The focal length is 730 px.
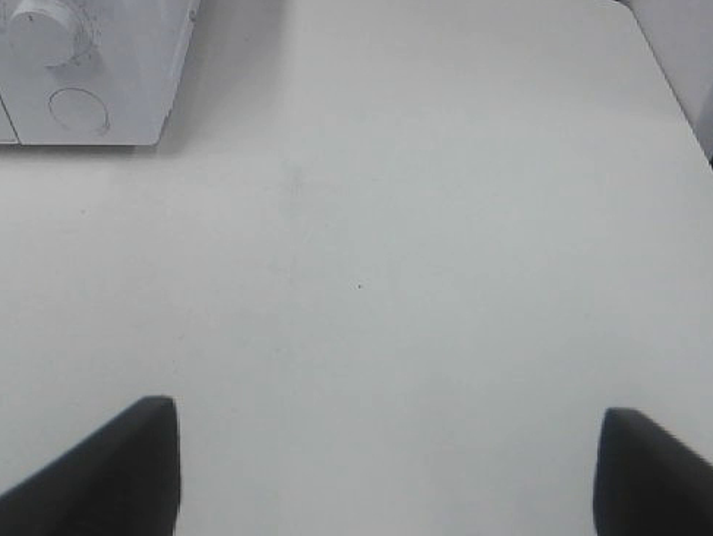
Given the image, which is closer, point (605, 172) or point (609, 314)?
point (609, 314)

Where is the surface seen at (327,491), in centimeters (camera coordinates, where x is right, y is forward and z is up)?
(-1.4, 36.1, -10.9)

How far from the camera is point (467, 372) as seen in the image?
0.406 meters

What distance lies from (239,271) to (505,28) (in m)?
0.349

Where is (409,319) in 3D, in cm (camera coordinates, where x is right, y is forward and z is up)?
(3.1, 43.0, -3.1)

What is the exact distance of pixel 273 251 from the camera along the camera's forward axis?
0.466 meters

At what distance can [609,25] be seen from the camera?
0.647 metres

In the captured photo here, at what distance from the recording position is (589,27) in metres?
0.646

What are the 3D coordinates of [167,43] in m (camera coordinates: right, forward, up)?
(-0.130, 0.515, 0.155)

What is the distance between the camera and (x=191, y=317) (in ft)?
1.416

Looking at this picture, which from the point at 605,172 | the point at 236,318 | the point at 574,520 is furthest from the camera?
the point at 605,172

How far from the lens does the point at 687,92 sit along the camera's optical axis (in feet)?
1.877

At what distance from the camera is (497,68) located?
0.602 meters

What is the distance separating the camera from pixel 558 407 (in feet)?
1.285

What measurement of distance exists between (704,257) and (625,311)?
7.7 centimetres

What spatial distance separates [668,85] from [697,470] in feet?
1.852

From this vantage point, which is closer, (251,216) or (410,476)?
(410,476)

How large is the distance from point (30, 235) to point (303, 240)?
0.558ft

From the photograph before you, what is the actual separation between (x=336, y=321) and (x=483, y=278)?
9.7 centimetres

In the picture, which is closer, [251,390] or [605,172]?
[251,390]

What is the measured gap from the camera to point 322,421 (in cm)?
38.7

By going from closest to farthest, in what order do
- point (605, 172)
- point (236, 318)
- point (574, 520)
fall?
point (574, 520), point (236, 318), point (605, 172)

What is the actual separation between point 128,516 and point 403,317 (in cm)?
33.9
